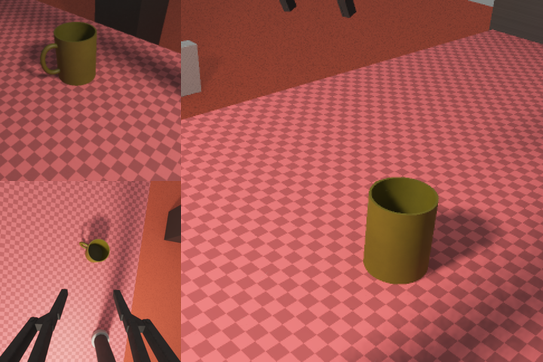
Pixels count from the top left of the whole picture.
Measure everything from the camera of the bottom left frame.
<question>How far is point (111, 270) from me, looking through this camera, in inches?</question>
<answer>About 19.1 in from the camera.</answer>
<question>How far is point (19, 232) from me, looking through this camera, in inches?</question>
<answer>About 16.5 in from the camera.</answer>
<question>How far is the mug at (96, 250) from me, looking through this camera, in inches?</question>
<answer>About 18.3 in from the camera.</answer>
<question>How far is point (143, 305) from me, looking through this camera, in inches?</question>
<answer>About 59.3 in from the camera.</answer>
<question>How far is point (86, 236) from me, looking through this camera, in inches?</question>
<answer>About 18.0 in from the camera.</answer>
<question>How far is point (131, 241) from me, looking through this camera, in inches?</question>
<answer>About 19.2 in from the camera.</answer>
